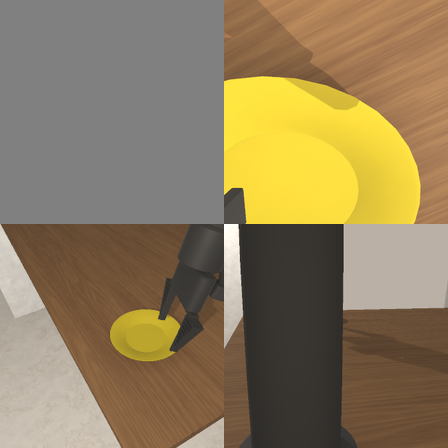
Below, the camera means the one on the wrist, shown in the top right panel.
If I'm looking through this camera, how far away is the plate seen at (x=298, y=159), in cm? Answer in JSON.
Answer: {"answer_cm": 14.3}
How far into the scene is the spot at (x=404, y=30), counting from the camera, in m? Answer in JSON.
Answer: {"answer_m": 0.119}
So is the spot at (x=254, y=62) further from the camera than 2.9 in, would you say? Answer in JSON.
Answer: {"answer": true}
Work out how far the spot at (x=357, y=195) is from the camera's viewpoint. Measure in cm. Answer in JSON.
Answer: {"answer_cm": 15.6}
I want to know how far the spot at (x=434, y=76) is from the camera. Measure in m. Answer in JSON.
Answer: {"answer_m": 0.130}
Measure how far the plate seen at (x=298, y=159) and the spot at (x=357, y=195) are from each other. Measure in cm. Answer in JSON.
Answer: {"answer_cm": 4.5}
